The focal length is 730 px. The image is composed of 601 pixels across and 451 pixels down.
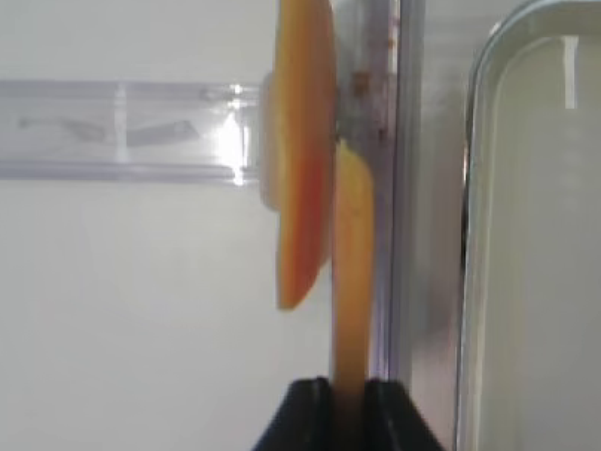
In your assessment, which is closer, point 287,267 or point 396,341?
point 287,267

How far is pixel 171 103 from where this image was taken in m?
0.256

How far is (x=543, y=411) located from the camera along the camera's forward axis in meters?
0.257

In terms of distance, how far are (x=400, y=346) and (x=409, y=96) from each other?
88 mm

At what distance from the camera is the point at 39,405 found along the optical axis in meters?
0.279

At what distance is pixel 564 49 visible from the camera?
23.9 centimetres

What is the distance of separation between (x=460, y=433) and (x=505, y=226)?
2.95 inches

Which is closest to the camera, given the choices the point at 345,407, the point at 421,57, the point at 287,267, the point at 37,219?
the point at 345,407

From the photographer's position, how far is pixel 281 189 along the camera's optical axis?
0.533 ft

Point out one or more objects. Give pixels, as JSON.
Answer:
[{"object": "pale orange cheese slice", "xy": [350, 261]}]

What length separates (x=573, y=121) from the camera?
24.2cm

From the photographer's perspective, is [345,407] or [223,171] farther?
[223,171]

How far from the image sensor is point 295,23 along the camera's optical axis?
15.5cm

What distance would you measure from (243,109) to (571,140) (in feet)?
0.368

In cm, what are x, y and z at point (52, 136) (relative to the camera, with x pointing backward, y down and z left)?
(-26.3, -3.1, 8.6)

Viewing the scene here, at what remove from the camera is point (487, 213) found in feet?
0.814

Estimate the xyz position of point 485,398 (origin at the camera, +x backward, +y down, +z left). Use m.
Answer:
(-0.256, 0.062, -0.066)
